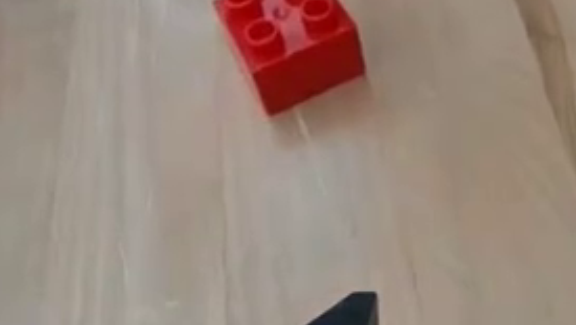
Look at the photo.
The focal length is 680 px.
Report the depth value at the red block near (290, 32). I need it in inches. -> Depth: 7.6 in.
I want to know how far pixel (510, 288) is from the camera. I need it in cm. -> Close to 15.5 cm.
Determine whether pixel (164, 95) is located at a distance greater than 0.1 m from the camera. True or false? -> True.
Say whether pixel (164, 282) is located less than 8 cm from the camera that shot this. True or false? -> False.
